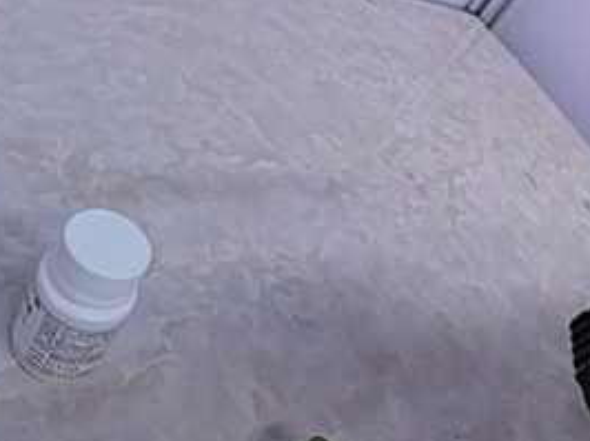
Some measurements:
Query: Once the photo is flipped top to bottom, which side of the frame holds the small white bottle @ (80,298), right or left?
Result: Left
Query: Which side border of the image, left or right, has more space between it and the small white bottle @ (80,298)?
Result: Right
